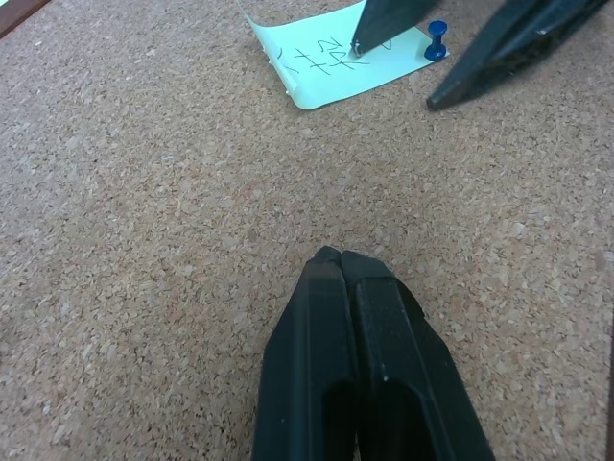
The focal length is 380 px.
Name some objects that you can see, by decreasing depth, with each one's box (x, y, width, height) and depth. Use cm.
light green sticky note: [246, 1, 187, 108]; 14.8 cm
blue push pin: [424, 20, 23, 41]; 13.9 cm

